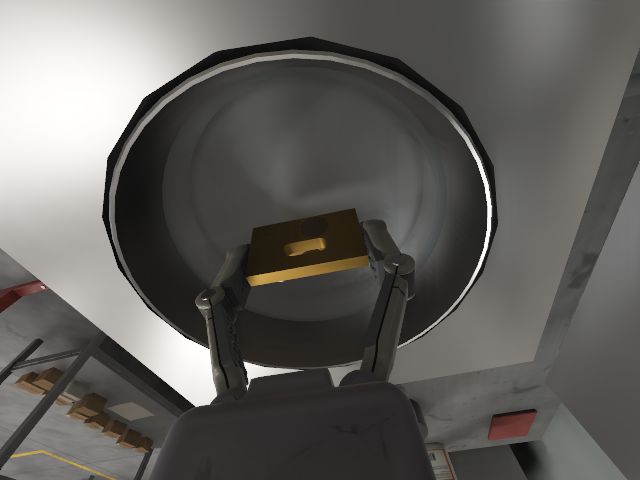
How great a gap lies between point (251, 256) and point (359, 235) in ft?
0.186

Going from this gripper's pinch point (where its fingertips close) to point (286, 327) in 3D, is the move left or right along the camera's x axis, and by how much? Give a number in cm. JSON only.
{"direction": "left", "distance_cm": 1.9}

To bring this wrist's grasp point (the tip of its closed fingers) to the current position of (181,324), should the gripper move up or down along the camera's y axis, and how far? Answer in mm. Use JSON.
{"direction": "down", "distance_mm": 41}

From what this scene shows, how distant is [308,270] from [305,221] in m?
0.032

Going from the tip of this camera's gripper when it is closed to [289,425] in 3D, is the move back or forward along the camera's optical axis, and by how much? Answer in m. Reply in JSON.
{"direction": "back", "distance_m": 0.081}

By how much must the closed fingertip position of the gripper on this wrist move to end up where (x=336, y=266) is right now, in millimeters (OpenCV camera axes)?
(15, 5, -10)

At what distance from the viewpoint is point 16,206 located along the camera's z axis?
0.099m

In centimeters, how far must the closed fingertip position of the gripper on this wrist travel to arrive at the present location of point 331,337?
8.5

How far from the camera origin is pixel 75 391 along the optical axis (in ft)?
5.277

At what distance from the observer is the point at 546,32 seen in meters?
0.074

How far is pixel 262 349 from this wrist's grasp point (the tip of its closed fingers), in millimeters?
85

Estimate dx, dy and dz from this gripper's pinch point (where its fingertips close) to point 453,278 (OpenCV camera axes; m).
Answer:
(0.082, 0.014, 0.010)

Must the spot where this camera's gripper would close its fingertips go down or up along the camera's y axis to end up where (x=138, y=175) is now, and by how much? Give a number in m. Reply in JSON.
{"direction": "up", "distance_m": 0.036}

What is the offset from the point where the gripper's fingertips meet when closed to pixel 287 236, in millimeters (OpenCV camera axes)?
(-11, -10, 5)

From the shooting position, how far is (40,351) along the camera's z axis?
71.04 inches

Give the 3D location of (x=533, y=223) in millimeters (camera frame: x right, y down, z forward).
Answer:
(95, -7, 110)

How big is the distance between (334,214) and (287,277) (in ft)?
0.144

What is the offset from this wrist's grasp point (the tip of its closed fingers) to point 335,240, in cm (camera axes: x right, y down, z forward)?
(1.5, -0.8, -0.4)

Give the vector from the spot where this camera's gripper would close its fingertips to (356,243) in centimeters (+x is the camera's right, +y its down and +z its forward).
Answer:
(2.5, -0.6, -0.8)

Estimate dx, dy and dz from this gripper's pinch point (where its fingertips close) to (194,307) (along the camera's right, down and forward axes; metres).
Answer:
(-0.072, 0.034, 0.027)
